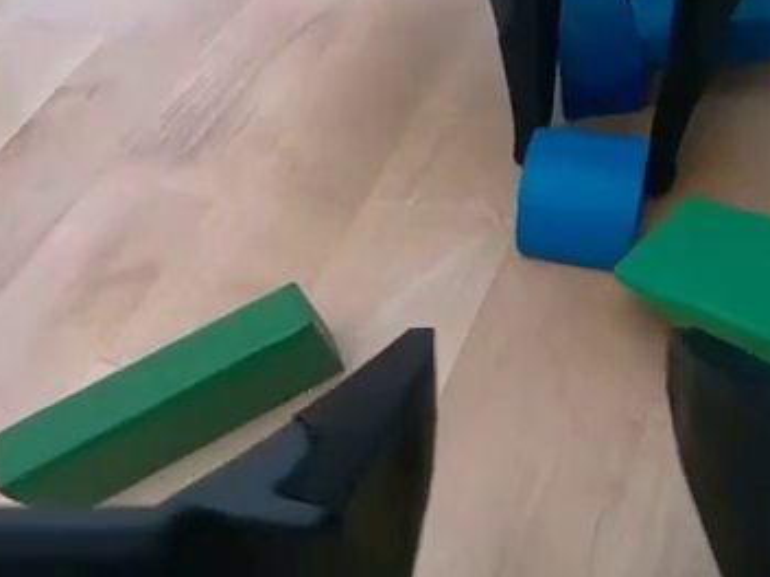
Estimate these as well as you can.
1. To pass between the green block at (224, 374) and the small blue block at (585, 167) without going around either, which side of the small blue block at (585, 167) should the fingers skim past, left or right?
left
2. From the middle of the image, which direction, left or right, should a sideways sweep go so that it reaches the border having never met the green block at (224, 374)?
right
